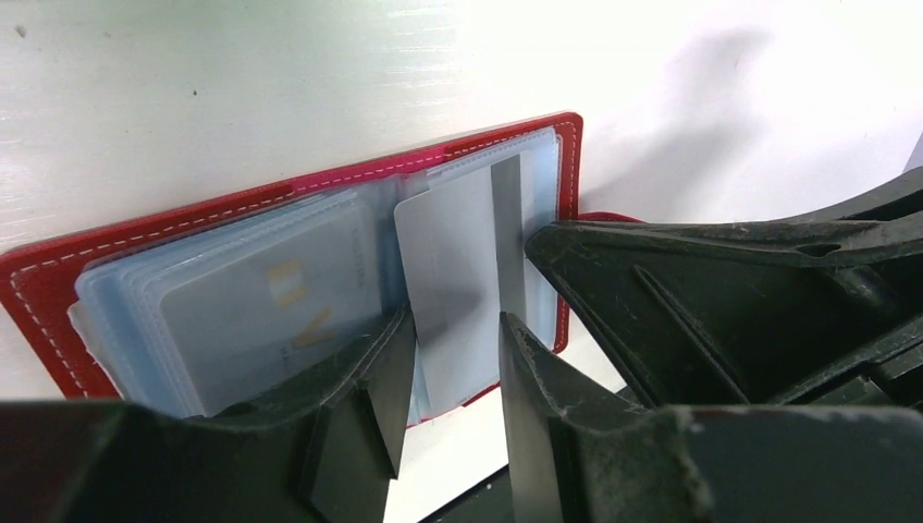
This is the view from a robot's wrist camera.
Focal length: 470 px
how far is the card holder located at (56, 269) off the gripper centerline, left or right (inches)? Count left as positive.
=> +3.0
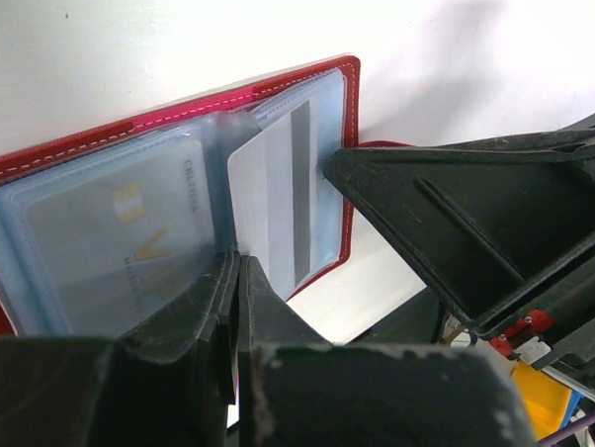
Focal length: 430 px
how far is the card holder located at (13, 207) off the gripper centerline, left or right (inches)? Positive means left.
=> +2.1
